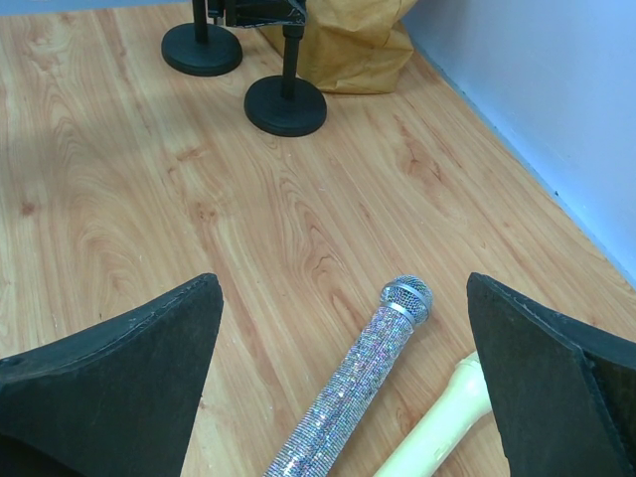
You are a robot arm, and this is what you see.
| front-most of the surface at x=630, y=286, the surface at x=245, y=350 | The surface at x=245, y=350. |
| distance between the surface at x=630, y=286 and the surface at x=204, y=419 | 20 in. |
| spatial distance the surface at x=461, y=314 to the surface at x=592, y=62 | 14 in. |
| the surface at x=317, y=99 or the surface at x=204, y=419 nearer camera | The surface at x=204, y=419. |
| line length the surface at x=245, y=350 to the surface at x=317, y=99 | 14 in. |
| viewer distance to the surface at x=461, y=314 | 17 in. |
